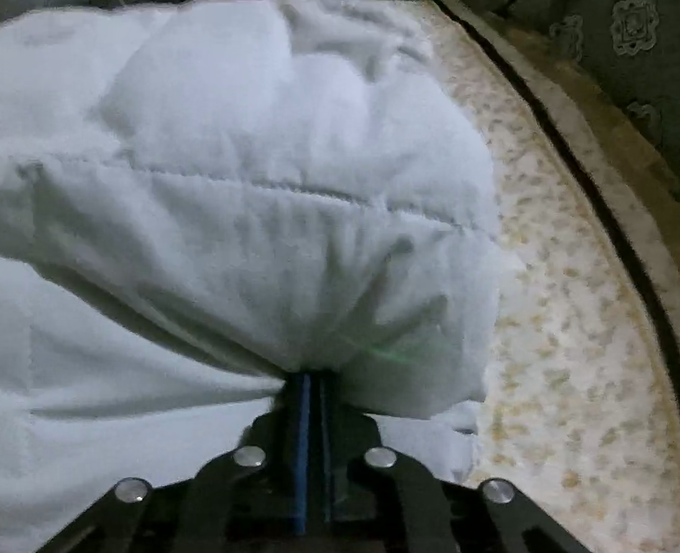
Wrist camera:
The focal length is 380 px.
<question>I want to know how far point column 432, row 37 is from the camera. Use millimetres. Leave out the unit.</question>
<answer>415</answer>
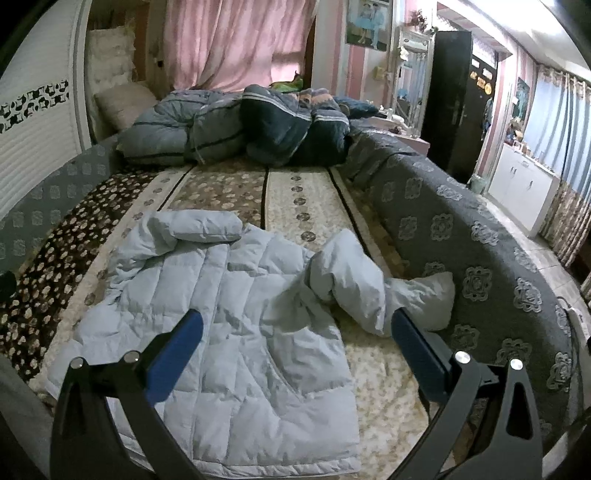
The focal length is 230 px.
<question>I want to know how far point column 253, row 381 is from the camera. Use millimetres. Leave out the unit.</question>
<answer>320</answer>
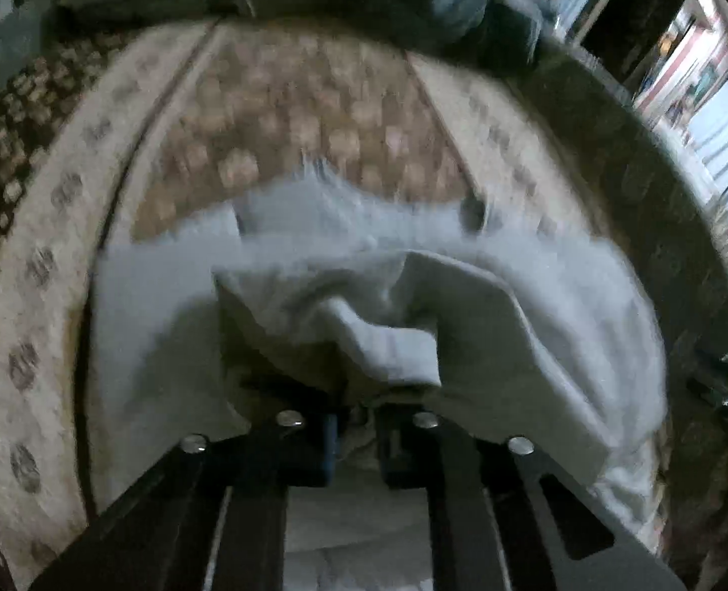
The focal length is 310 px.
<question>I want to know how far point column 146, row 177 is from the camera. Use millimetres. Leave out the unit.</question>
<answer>256</answer>
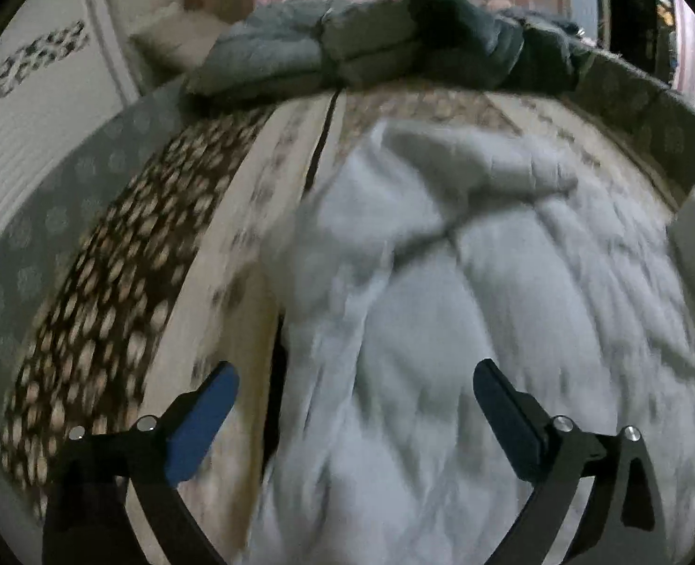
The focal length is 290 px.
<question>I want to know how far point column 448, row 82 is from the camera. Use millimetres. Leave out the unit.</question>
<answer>716</answer>
